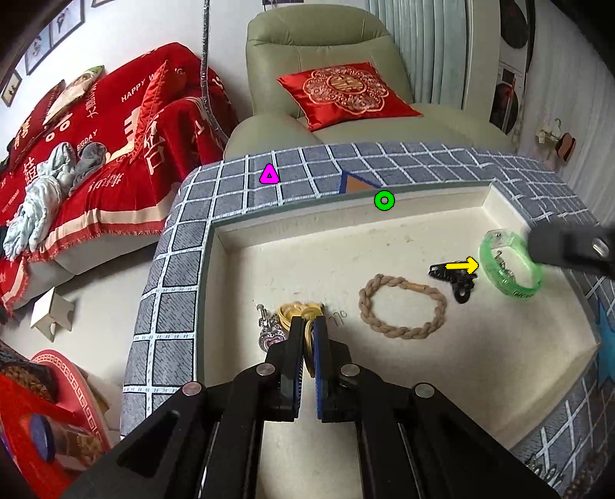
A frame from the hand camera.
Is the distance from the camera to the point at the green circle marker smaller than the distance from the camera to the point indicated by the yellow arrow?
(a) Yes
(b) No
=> (b) No
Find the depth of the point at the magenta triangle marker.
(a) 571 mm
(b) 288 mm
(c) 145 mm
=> (b) 288 mm
